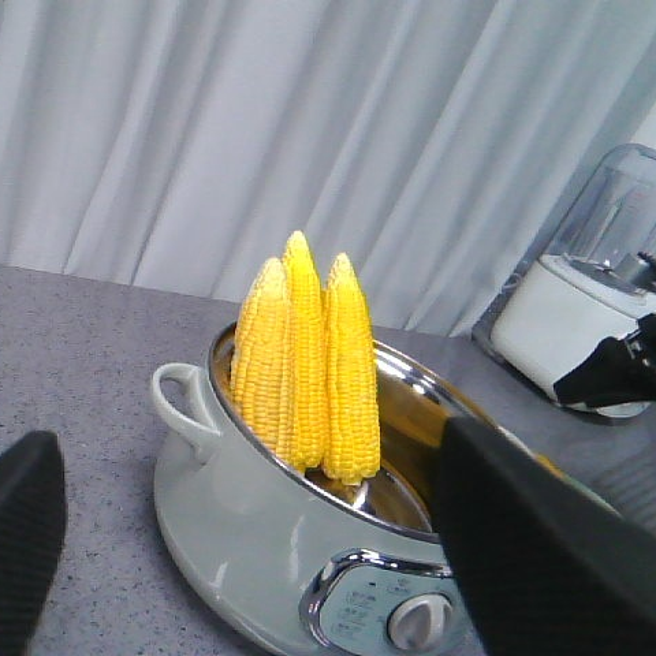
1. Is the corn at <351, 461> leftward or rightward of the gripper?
Right, judging by the image.
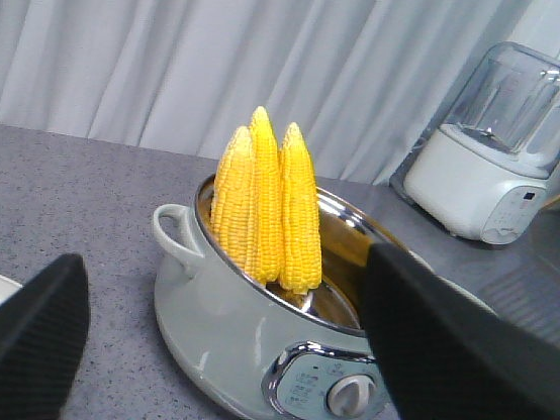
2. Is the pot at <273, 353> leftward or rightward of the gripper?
Right, judging by the image.
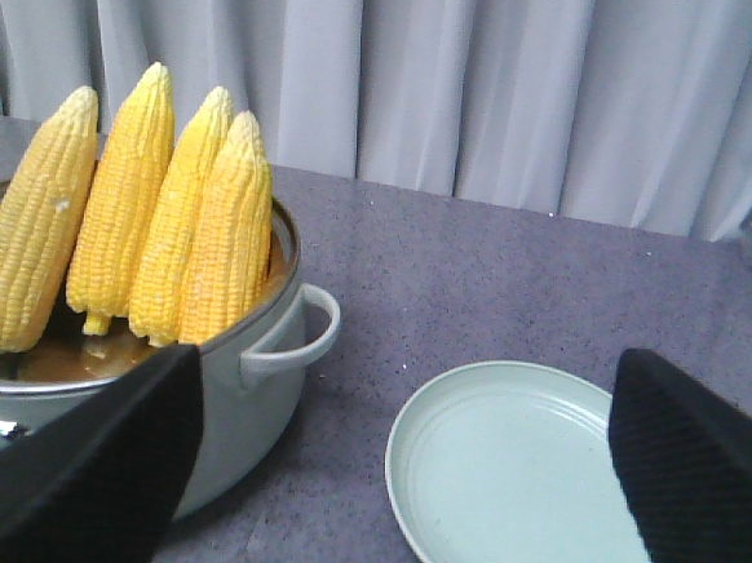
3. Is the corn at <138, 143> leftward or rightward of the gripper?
Left, judging by the image.
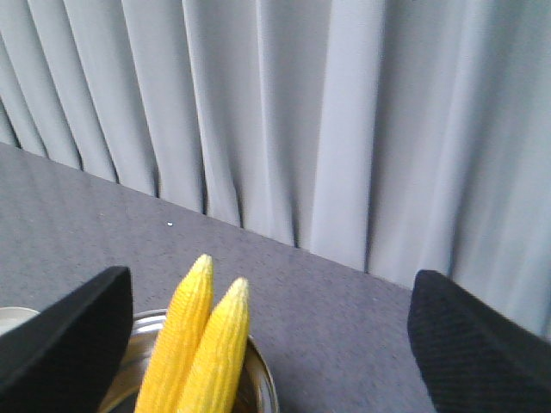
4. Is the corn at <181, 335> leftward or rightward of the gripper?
Left, judging by the image.
